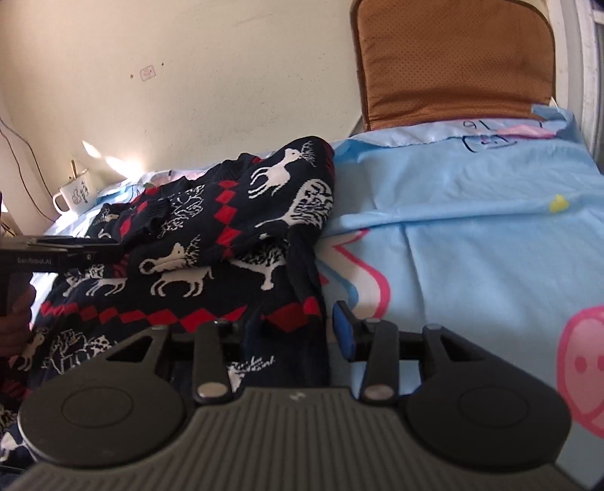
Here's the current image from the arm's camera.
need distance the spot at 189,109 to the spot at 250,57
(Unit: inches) Just about 5.0 in.
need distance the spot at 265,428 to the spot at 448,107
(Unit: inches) Just about 15.5 in.
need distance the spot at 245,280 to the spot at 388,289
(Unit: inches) Just about 3.7 in.
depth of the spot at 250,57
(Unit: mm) Close to 314 mm.
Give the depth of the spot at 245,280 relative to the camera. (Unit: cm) Looks like 18.5 cm.
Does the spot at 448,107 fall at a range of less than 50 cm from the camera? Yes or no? Yes
